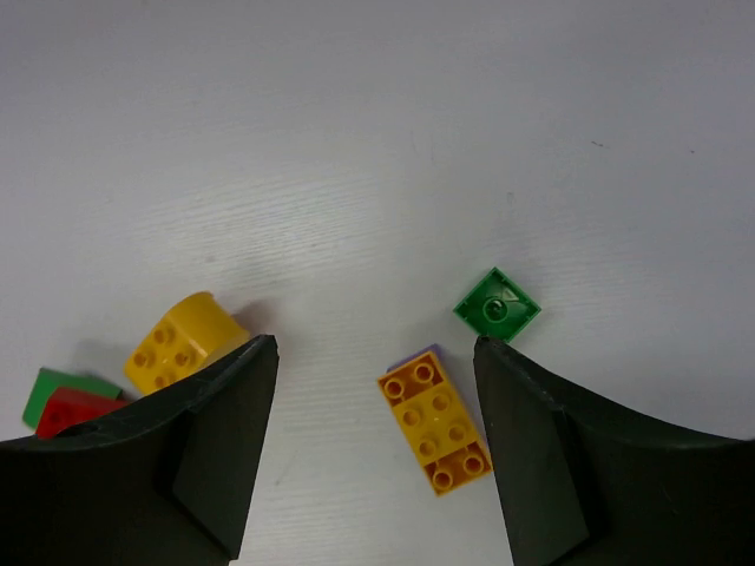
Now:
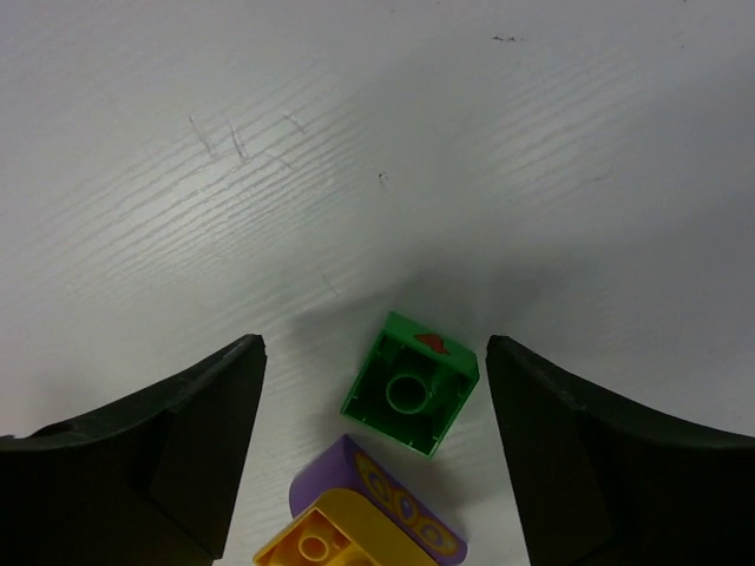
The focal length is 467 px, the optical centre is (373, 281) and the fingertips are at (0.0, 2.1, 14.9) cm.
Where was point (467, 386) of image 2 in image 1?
[532, 312]
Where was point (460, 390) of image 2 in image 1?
[527, 314]
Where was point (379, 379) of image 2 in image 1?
[479, 300]
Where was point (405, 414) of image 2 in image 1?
[493, 322]
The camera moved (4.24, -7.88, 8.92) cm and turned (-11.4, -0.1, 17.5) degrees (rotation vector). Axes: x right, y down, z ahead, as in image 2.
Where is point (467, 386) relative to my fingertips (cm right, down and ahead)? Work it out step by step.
In image 1: (532, 312)
Lens distortion: small
With the camera's turn undone = (532, 312) rotated by (11.4, 0.1, -17.5) degrees = (523, 170)
Parallax in y = 170 - 386 = -216 px
Pixels from centre = 170 - 281 = -111 px
Depth = (focal length · move down - pixels from centre · move ahead) / parallax = (467 · (-7.88) - (-111) · 8.92) / (-216) = (-3679.96 - (-990.12)) / (-216) = -2689.84 / (-216) = 12.5 cm
Right of the camera = (x - centre x) · depth / focal length = (467 - 373) · 12.5 / 467 = 2.5 cm
Down from the camera = (y - centre y) · depth / focal length = (386 - 281) · 12.5 / 467 = 2.8 cm
Offset = (right, down, depth) - fingertips = (2.5, 2.8, 12.5) - (0.0, 2.1, 14.9) = (2.5, 0.7, -2.4) cm
If I closed now, would that point be between the fingertips? maybe
